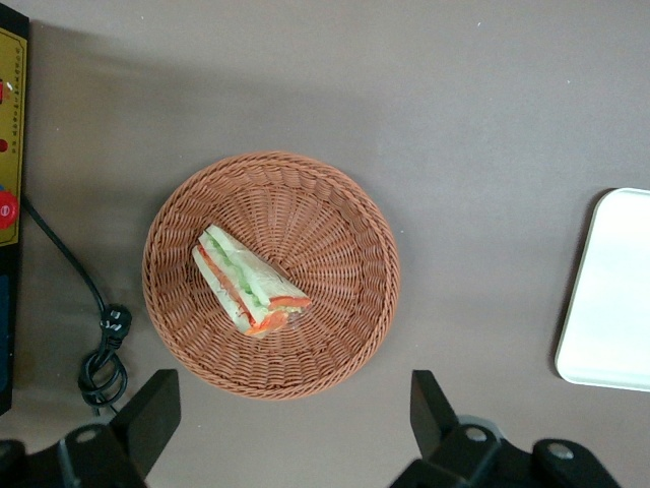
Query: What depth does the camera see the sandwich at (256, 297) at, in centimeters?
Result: 39.2 cm
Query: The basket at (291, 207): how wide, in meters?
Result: 0.292 m
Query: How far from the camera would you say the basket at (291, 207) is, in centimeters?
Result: 47.2 cm
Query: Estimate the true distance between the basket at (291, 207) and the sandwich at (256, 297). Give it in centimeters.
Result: 12.9 cm
